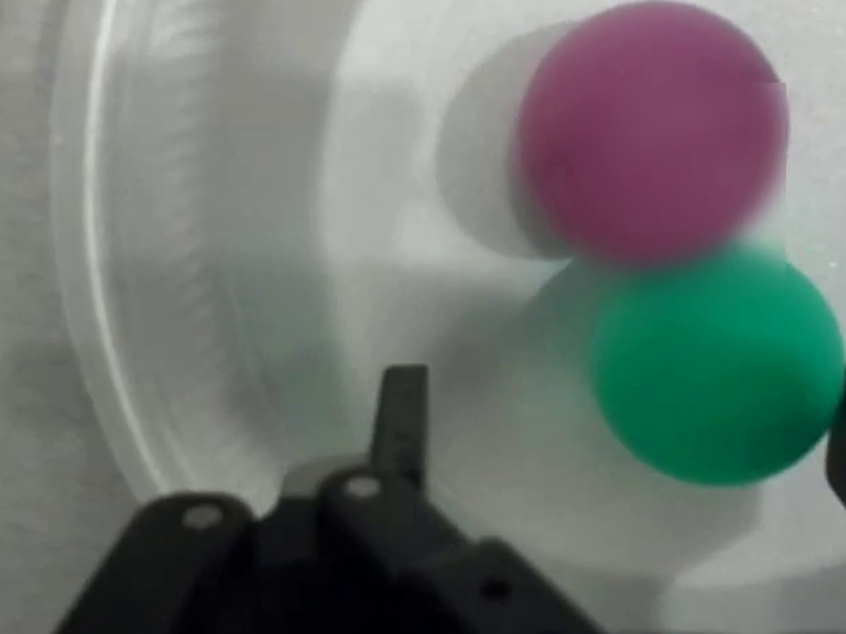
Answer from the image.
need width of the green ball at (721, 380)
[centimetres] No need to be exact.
4 cm
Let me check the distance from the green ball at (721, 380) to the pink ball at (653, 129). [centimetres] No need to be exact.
4 cm
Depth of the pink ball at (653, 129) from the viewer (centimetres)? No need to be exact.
14 cm
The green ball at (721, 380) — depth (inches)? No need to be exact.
6 in
